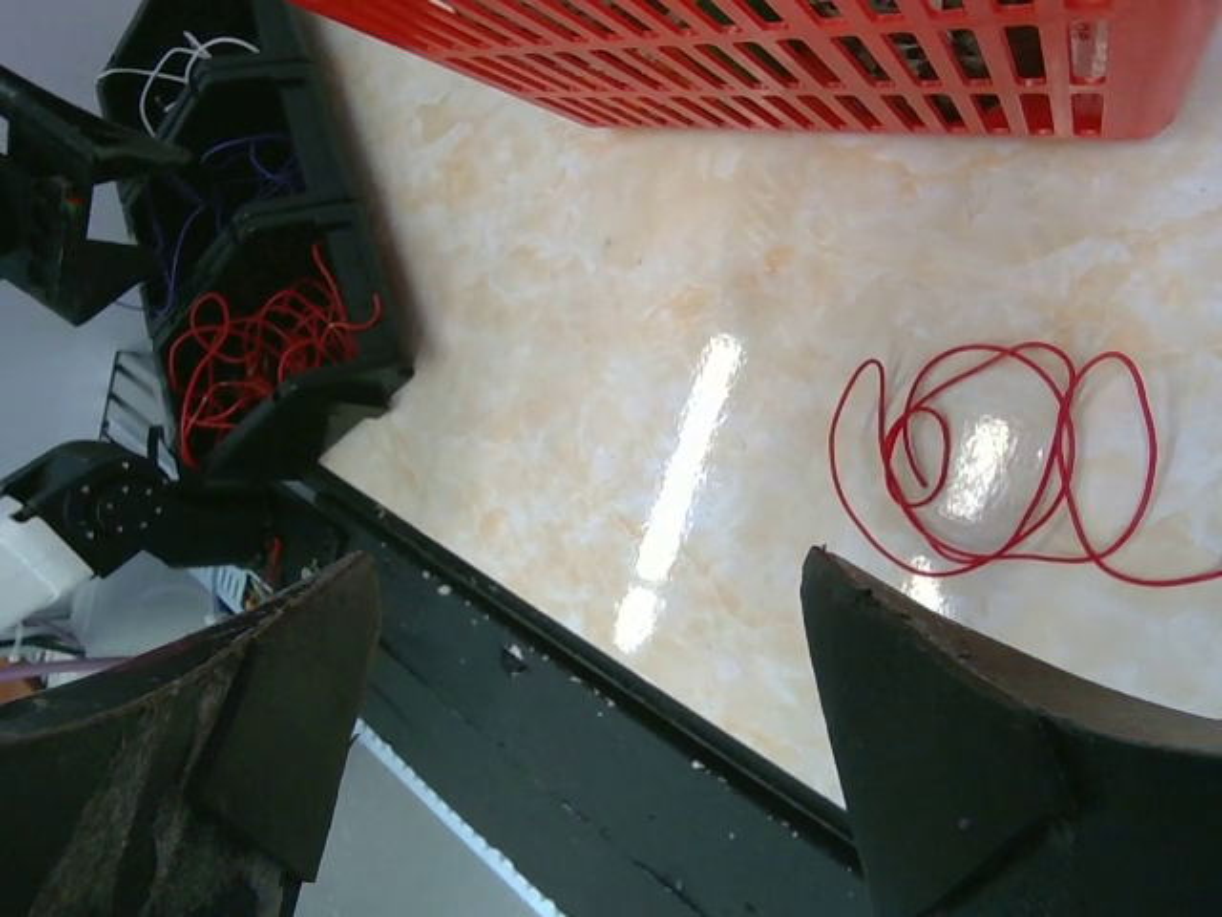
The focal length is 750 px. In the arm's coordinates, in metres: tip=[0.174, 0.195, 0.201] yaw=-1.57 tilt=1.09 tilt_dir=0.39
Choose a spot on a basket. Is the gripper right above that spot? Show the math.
Basket: at (1024, 67)
Spot straight below the gripper: (871, 549)
Error right in the image ≈ 0.070 m
Error up in the image ≈ 0.138 m
Image right, in the arm's axes = (cos(yaw), sin(yaw)) = (cos(-1.57), sin(-1.57)) = (0.001, -1.000)
Image up, in the arm's axes = (-sin(yaw), cos(yaw)) = (1.000, 0.001)
Move = error right * image right + error up * image up = 0.070 * (0.001, -1.000) + 0.138 * (1.000, 0.001) = (0.138, -0.070) m
Goal = tip + move = (0.174, 0.195) + (0.138, -0.070) = (0.312, 0.125) m
Distance to move = sqrt(0.138^2 + (-0.070)^2) = 0.155 m
Lined up (within 0.02 m)? 0.155 >= 0.02, so no
